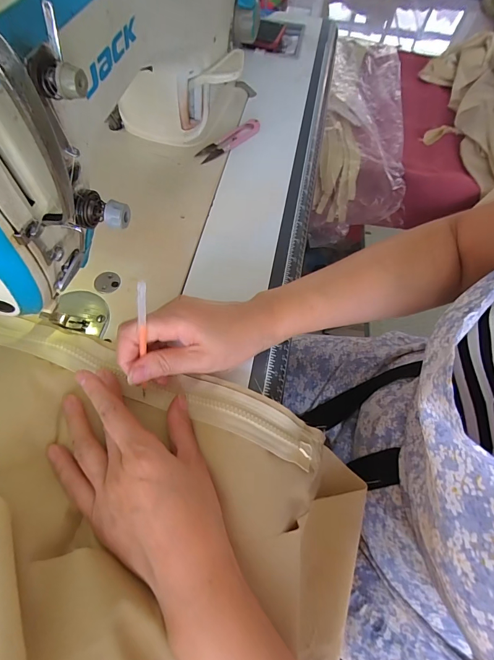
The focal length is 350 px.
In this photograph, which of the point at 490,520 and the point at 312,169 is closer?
the point at 490,520

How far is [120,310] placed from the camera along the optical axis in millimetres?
324

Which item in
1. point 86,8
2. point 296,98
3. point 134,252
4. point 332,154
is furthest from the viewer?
point 332,154

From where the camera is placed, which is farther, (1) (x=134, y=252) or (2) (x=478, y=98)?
(2) (x=478, y=98)

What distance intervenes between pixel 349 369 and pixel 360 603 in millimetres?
239

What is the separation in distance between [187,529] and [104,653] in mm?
66

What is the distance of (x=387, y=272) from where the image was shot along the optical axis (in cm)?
31.5

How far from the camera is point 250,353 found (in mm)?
278

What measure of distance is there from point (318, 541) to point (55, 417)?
23.3 centimetres

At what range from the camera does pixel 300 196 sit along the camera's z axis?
0.41 meters

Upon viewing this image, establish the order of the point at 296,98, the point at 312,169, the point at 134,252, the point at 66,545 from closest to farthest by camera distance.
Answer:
the point at 66,545, the point at 134,252, the point at 312,169, the point at 296,98

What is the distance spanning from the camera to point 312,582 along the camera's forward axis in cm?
28.6

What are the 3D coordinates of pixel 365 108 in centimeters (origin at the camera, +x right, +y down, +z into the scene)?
(26.7, -50.4, 76.2)

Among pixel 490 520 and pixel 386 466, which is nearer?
pixel 490 520

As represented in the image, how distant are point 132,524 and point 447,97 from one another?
3.494ft

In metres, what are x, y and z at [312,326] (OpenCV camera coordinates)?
(0.056, -0.004, 0.301)

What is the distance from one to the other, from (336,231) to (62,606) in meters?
0.74

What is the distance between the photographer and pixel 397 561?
335mm

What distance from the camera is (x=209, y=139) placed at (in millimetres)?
424

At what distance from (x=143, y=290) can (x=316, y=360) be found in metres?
0.32

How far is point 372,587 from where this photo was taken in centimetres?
35.4

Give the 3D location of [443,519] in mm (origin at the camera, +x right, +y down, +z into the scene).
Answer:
(109, 105, 204)

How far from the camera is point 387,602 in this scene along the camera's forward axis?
0.35m
